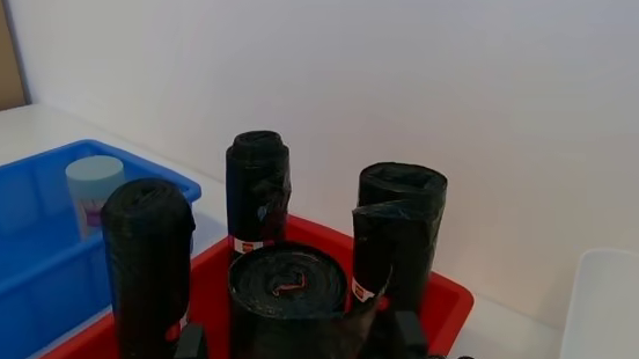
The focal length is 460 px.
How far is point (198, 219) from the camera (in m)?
0.511
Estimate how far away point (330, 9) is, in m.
0.395
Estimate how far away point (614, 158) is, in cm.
30.9
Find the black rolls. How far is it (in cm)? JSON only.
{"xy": [258, 190], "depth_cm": 27.9}
